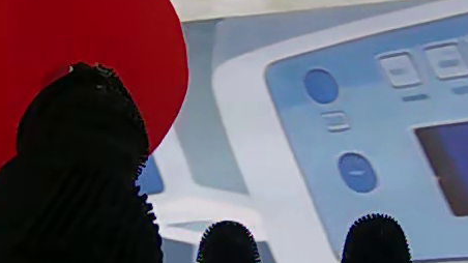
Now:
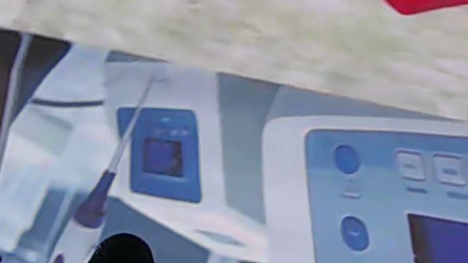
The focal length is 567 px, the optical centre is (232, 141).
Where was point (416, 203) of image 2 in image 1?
[420, 113]
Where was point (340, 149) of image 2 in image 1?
[310, 76]
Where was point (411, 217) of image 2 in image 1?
[419, 133]
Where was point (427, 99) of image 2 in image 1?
out of view
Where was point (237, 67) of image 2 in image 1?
hidden
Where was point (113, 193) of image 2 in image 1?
hidden
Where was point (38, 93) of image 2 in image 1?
out of view
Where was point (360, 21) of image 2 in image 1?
out of view
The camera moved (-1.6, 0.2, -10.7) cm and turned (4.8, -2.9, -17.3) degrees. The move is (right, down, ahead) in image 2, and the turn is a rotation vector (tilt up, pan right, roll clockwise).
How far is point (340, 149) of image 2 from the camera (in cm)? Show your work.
Same point in image 1: (310, 76)
Lens distortion: small
Corrected for the turn = (310, 76) rotated by (-4.8, 2.9, 17.3) degrees = (347, 153)
Disparity in x = 347 - 340 = 7 px, too small to triangulate
Depth by eye ≈ 53.0 cm
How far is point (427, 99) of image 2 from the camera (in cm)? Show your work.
Same point in image 1: out of view, so can't triangulate
Depth by eye ≈ 43.1 cm
